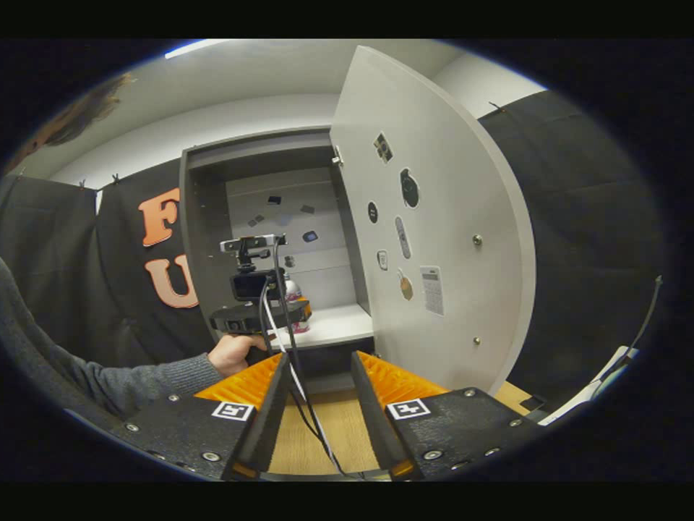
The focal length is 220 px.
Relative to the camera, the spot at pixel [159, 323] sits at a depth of 75 centimetres.
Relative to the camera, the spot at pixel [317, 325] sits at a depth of 66 centimetres.
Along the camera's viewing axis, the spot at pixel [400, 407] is 7 centimetres out.
